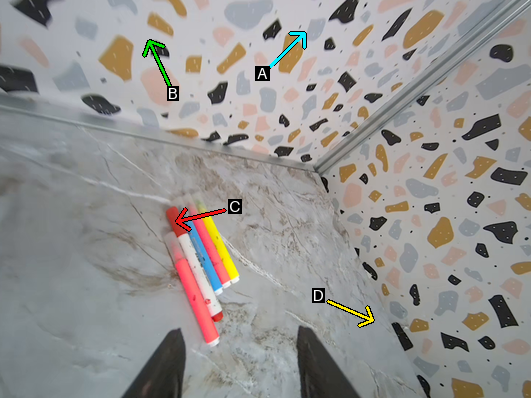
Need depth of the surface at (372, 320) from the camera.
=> 0.510 m
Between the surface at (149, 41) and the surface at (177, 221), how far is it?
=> 0.216 m
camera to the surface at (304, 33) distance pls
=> 0.385 m
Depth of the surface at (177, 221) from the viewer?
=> 0.310 m
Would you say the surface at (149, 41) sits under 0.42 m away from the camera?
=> yes
